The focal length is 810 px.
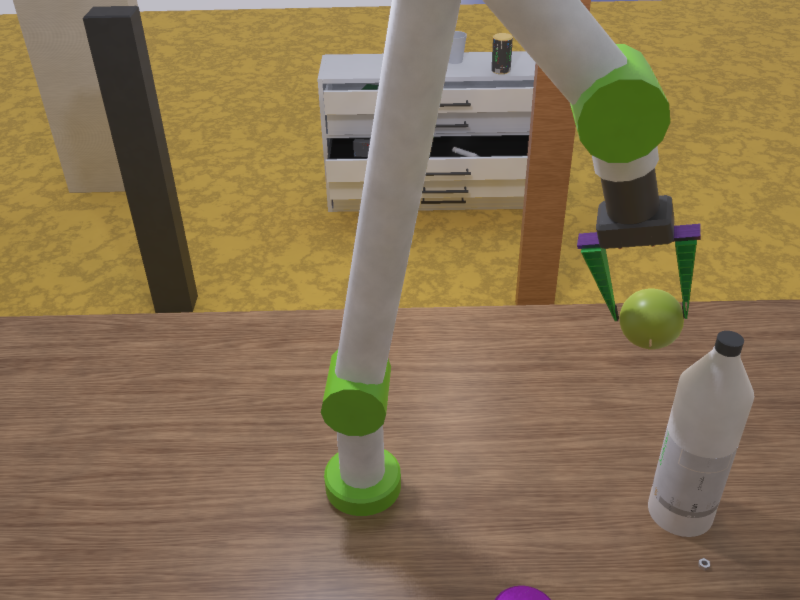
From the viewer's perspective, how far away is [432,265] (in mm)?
2764

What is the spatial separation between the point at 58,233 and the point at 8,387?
1.757m

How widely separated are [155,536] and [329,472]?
9.91 inches

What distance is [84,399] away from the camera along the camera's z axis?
4.388ft

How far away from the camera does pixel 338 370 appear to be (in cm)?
102.4

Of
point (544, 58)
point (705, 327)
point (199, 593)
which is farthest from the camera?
point (705, 327)

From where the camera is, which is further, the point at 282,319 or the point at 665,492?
the point at 282,319

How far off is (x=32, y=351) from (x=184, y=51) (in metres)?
3.425

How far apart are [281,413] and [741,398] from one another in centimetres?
68.8

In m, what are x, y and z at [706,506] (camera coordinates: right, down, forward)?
(0.402, 0.271, 1.065)

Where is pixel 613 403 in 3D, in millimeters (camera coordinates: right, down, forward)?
(344, 167, 1309)

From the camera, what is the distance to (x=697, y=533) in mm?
1099

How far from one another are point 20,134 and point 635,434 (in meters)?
3.314

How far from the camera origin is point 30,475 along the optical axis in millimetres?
1208

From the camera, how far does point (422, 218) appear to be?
3.014 m

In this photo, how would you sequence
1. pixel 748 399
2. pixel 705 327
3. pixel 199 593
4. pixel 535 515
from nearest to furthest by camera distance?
1. pixel 748 399
2. pixel 199 593
3. pixel 535 515
4. pixel 705 327

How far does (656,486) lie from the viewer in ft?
3.609

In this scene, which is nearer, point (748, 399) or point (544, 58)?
point (544, 58)

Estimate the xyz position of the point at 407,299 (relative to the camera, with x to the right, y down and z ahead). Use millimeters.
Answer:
(24, -2, 2611)

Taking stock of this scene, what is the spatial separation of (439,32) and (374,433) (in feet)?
1.776

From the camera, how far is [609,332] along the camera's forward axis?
1.455 meters

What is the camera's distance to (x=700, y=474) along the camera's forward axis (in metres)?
1.028

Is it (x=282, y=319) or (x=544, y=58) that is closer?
(x=544, y=58)
